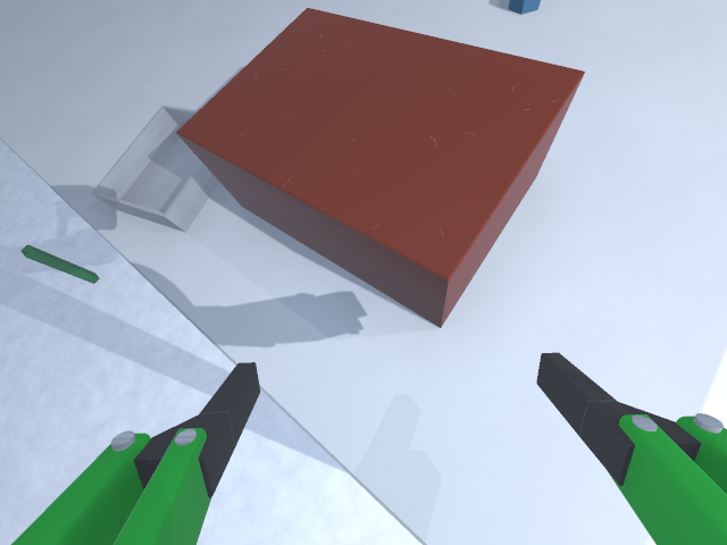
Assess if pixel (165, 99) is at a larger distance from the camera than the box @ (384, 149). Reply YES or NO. YES.
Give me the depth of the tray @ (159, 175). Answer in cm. 28.4
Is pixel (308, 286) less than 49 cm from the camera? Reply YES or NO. YES.
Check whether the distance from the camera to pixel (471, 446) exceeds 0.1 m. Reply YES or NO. YES.
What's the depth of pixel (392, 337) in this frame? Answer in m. 0.191
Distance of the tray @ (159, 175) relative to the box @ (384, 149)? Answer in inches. 9.2
